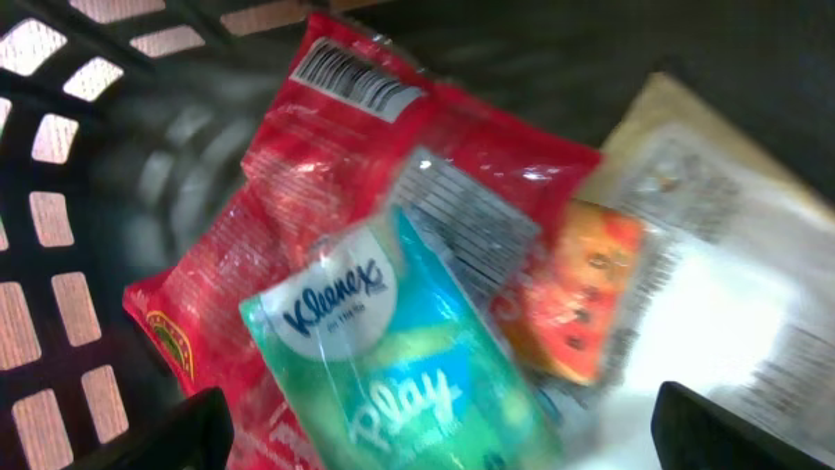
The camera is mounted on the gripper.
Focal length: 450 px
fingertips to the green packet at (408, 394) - 1.5 centimeters
